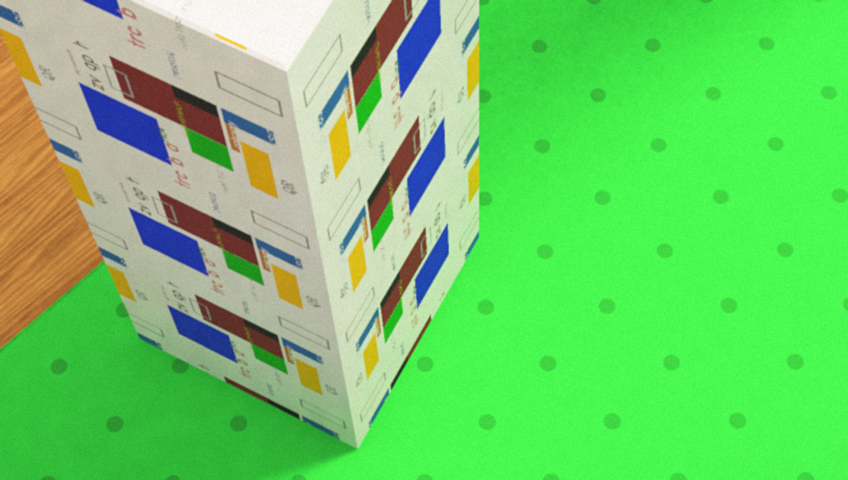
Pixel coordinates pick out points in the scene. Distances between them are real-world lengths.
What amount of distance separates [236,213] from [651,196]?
0.603 ft

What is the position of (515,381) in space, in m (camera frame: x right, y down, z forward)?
(0.026, 0.041, 0.517)

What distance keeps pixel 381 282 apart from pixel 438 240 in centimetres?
4.2

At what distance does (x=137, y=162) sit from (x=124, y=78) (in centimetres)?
4.1

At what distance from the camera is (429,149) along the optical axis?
437 millimetres

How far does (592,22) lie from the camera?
56.8 centimetres

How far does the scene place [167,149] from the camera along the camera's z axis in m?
0.382

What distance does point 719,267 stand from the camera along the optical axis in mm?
531

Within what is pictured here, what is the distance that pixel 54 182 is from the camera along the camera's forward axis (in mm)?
1518

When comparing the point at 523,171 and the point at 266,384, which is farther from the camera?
the point at 523,171

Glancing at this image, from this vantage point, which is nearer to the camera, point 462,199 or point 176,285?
point 176,285

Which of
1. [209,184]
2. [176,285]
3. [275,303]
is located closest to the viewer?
[209,184]

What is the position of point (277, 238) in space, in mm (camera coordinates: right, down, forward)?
(-32, 0, 395)

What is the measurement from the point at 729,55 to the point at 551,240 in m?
0.085

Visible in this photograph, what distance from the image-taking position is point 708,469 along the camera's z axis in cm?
50.5

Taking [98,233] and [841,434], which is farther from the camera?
[841,434]

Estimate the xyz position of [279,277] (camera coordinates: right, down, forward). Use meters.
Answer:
(-0.034, 0.009, 0.417)

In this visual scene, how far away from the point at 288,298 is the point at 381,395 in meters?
0.089

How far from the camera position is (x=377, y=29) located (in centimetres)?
35.7

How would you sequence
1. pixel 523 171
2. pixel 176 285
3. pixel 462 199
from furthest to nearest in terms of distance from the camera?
1. pixel 523 171
2. pixel 462 199
3. pixel 176 285

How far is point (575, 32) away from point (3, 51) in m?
1.095

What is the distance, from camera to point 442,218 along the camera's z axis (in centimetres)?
48.2

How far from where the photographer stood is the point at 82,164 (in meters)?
0.418
